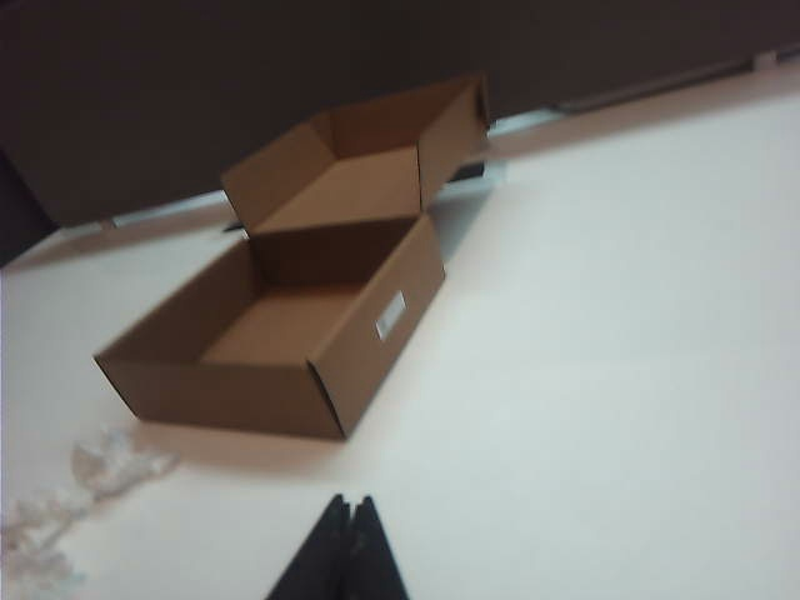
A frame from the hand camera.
the box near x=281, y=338 left/right of gripper: left
fingertip plane to the box: 33 cm
jaw tip to the small white label distance: 31 cm
